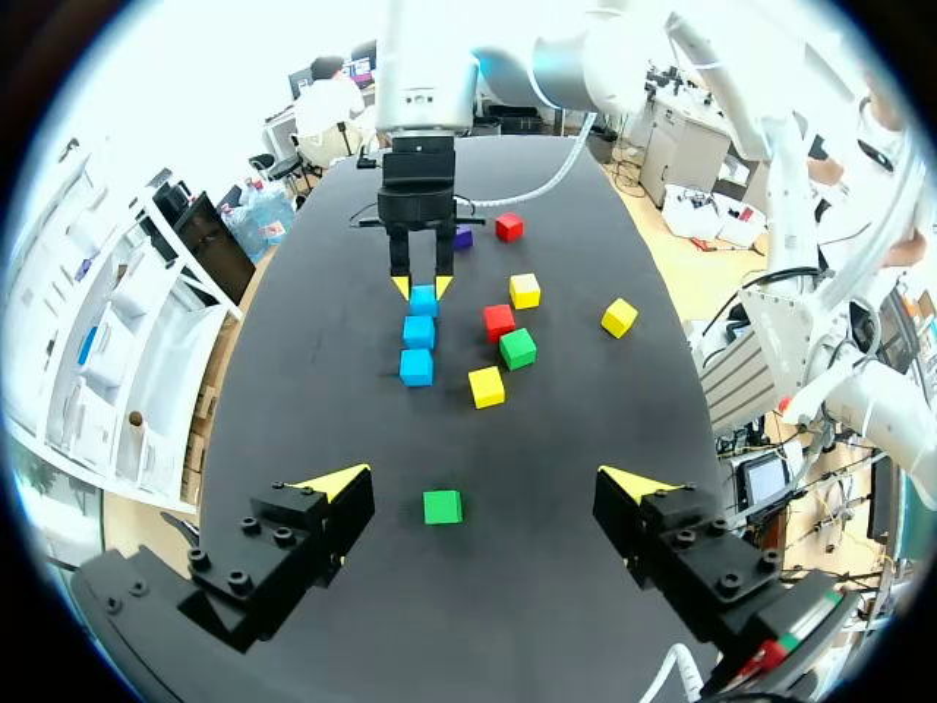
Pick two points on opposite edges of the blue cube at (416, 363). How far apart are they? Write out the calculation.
Real span: about 4.0 cm
Opposite edges: (416, 349), (416, 385)
Apparent span = 385 - 349 = 36 px
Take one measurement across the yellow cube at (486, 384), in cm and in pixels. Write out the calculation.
Real span: about 3.6 cm
Opposite edges: (483, 370), (491, 404)
Apparent span = sqrt((491 - 483)^2 + (404 - 370)^2) = 35 px
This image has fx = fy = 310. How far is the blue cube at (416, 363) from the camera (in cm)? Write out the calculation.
Distance from the camera = focal length * real span / apparent span = 310 * 4.0 / 36 = 34.4 cm
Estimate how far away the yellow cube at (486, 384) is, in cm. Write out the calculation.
Distance from the camera = focal length * real span / apparent span = 310 * 3.6 / 35 = 31.9 cm
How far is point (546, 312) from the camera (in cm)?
38.3
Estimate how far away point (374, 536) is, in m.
0.267
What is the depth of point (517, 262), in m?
0.426
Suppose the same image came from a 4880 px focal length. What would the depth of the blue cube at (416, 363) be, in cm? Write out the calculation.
Distance from the camera = focal length * real span / apparent span = 4880 * 4.0 / 36 = 542.2 cm
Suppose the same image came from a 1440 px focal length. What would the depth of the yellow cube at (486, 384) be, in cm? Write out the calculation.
Distance from the camera = focal length * real span / apparent span = 1440 * 3.6 / 35 = 148.1 cm
